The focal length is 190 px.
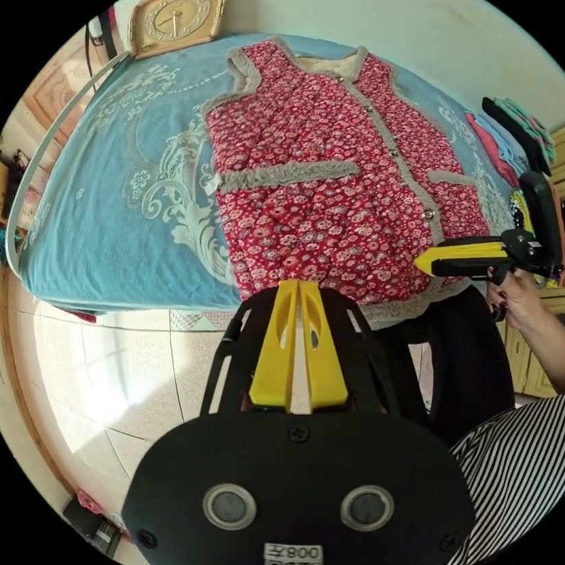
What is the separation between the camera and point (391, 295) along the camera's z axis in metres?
0.261

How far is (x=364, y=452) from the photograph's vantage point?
1.49 inches

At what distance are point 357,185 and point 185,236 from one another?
0.935 feet

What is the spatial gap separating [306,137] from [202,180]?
0.198 meters

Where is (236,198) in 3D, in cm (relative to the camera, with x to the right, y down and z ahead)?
(-6.5, -11.6, 24.8)

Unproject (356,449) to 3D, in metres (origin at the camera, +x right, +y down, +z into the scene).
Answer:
(0.020, 0.048, 0.039)

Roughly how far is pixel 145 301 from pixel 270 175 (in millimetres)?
292

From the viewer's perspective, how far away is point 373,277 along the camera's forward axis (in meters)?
0.257

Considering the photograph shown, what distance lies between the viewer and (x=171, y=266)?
0.920ft

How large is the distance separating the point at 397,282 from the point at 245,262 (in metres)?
0.225

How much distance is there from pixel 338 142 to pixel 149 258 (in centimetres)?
38.4

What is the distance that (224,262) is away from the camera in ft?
0.946

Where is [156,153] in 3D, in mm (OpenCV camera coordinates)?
(-265, -263, 295)

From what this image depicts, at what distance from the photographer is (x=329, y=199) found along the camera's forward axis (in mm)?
254

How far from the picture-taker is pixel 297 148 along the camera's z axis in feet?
0.922

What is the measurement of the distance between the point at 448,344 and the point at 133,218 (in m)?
0.665

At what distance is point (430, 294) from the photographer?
0.269 meters

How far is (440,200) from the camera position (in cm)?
29.9
